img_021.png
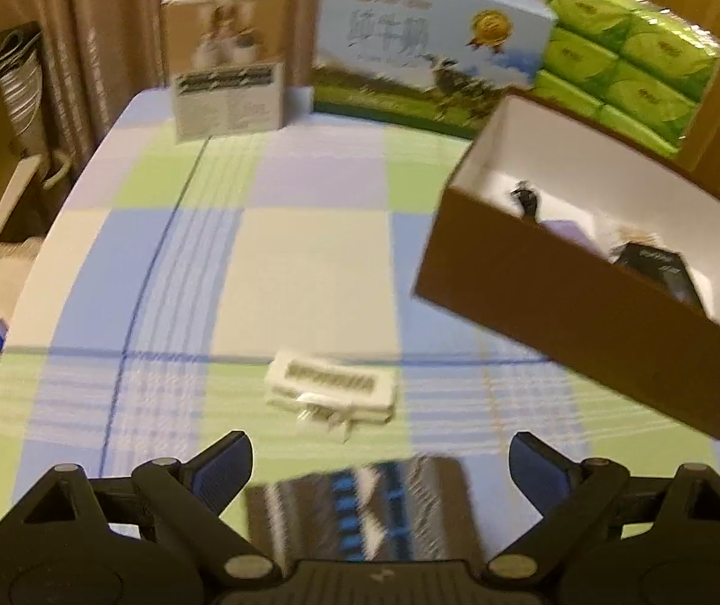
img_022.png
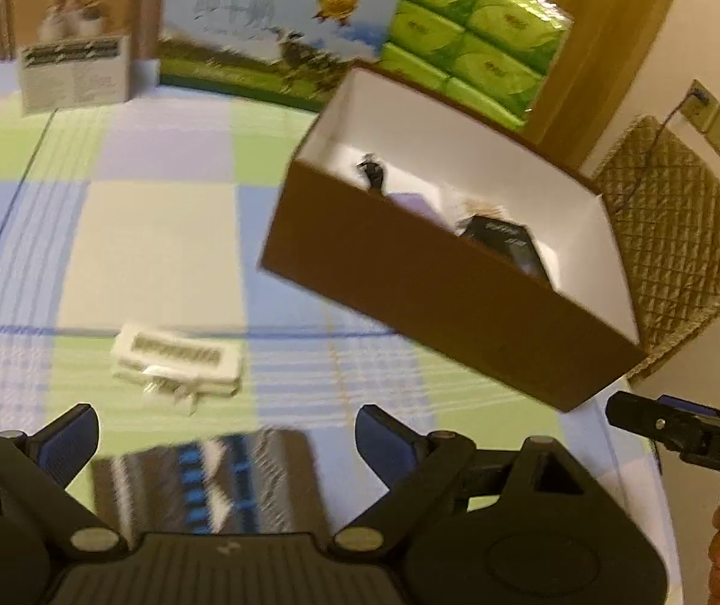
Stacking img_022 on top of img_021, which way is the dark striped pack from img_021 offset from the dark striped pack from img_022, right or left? right
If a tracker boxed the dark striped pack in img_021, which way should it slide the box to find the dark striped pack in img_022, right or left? left
